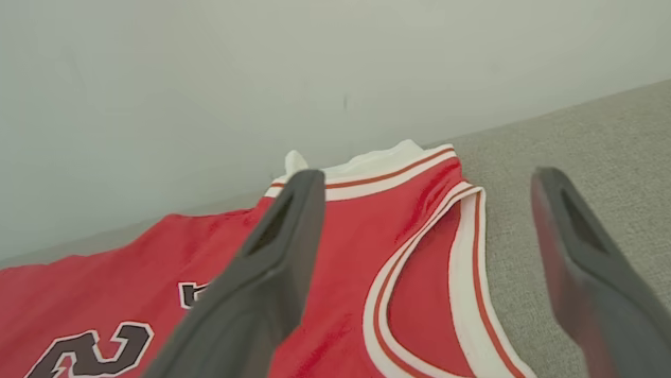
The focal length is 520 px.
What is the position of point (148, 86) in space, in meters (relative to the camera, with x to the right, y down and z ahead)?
(-0.202, -0.114, 0.614)

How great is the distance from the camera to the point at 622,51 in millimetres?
535

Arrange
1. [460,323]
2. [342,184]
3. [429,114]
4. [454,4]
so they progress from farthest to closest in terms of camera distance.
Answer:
[429,114], [454,4], [342,184], [460,323]

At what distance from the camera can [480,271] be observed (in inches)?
11.13

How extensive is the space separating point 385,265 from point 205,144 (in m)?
0.395

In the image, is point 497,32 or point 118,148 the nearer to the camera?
point 497,32

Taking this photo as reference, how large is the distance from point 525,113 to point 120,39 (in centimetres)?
45.4

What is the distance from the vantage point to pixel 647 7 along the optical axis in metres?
0.506

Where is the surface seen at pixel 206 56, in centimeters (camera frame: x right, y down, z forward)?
(-13.8, -14.4, 58.9)

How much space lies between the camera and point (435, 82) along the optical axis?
57.9 centimetres

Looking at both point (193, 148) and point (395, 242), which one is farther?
point (193, 148)

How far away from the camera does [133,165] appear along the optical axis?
67.1 centimetres

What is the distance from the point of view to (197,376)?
0.072m

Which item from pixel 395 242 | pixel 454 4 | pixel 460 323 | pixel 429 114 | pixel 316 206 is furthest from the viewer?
pixel 429 114

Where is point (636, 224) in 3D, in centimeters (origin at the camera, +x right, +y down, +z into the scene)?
(16.8, 2.2, 27.1)

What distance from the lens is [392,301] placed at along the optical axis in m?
0.288

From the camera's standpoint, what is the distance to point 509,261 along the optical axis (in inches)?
11.14

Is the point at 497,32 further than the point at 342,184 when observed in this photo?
Yes

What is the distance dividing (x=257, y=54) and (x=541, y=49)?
31.5cm

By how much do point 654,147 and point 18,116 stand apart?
2.148 ft

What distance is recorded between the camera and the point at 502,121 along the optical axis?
59.7 centimetres

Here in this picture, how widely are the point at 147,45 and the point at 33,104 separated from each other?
15.4cm

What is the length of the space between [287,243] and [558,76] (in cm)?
55.5
